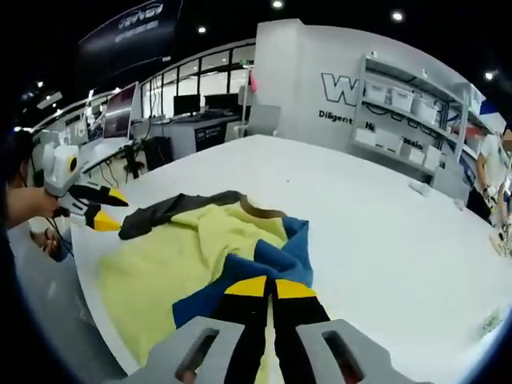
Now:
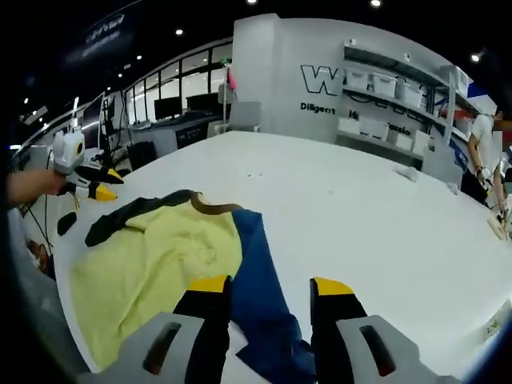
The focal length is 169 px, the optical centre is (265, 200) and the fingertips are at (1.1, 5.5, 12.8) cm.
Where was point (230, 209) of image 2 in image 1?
[279, 215]
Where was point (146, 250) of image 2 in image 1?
[200, 248]
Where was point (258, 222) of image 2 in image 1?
[305, 229]
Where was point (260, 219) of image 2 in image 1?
[307, 227]
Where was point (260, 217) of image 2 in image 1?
[307, 225]
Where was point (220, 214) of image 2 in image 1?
[270, 218]
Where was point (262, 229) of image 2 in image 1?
[306, 236]
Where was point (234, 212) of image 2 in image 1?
[283, 217]
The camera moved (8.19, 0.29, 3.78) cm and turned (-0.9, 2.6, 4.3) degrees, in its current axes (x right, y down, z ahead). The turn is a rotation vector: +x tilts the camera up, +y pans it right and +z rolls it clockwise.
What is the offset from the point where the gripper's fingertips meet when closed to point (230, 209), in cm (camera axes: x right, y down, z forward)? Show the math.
In image 1: (279, 215)
Lens distortion: small
Corrected for the turn = (279, 215) rotated by (0.9, -2.6, -4.3) degrees = (272, 211)
Parallax in x = 272 − 230 = 42 px
Pixels from centre = 272 − 265 = 7 px
Depth = (focal length × move right − pixels from centre × move ahead) ÷ parallax = (169 × 8.19 − 7 × 3.78) ÷ 42 = (1384.11 − 26.46) ÷ 42 = 1357.65 ÷ 42 = 32.3 cm
Right of the camera = (x − centre x) × depth ÷ focal length = (230 − 265) × 32.3 ÷ 169 = -6.7 cm
Down from the camera = (y − centre y) × depth ÷ focal length = (209 − 200) × 32.3 ÷ 169 = 1.7 cm
From the fingertips = (right, down, depth) − fingertips = (-6.7, 1.7, 32.3) − (1.1, 5.5, 12.8) = (-7.8, -3.8, 19.5) cm
Would closing now pinch that exact spot? no
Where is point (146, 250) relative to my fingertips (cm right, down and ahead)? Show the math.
In image 1: (200, 248)
Lens distortion: too large to triangulate
Depth by eye ≈ 22.9 cm
Right of the camera ≈ -20.4 cm
Down from the camera ≈ 8.7 cm
From the fingertips = (right, down, depth) − fingertips = (-20.4, 8.7, 22.9) − (1.1, 5.5, 12.8) = (-21.5, 3.2, 10.1) cm
Would closing now pinch that exact spot? no
